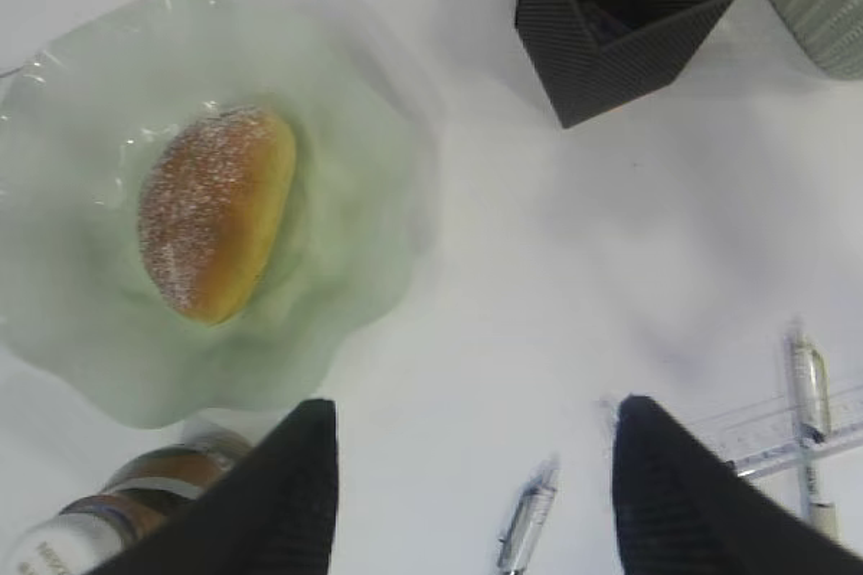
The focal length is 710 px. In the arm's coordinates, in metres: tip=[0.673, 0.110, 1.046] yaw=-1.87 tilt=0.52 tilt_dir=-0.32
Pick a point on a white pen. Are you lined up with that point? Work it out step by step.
White pen: at (523, 533)
Where the gripper would land: (460, 394)
Error right in the picture ≈ 0.034 m
Error up in the picture ≈ -0.069 m
Picture right, in the arm's axes = (cos(yaw), sin(yaw)) = (cos(-1.87), sin(-1.87)) = (-0.295, -0.956)
Picture up, in the arm's axes = (-sin(yaw), cos(yaw)) = (0.956, -0.295)
Move = error right × picture right + error up × picture up = 0.034 × (-0.295, -0.956) + (-0.069) × (0.956, -0.295) = (-0.076, -0.012) m
Target = tip + move = (0.673, 0.110) + (-0.076, -0.012) = (0.597, 0.098) m
Distance to move = √((-0.076)² + (-0.012)²) = 0.077 m
Lined up (within 0.02 m)? 0.077 ≥ 0.02, so no
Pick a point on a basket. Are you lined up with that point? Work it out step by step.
Basket: at (846, 22)
Where the gripper would land: (460, 394)
Error right in the picture ≈ 0.193 m
Error up in the picture ≈ 0.191 m
Picture right, in the arm's axes = (cos(yaw), sin(yaw)) = (cos(-1.87), sin(-1.87)) = (-0.295, -0.956)
Picture up, in the arm's axes = (-sin(yaw), cos(yaw)) = (0.956, -0.295)
Move = error right × picture right + error up × picture up = 0.193 × (-0.295, -0.956) + 0.191 × (0.956, -0.295) = (0.126, -0.241) m
Target = tip + move = (0.673, 0.110) + (0.126, -0.241) = (0.799, -0.131) m
Distance to move = √(0.126² + (-0.241)²) = 0.272 m
Lined up (within 0.02 m)? 0.272 ≥ 0.02, so no
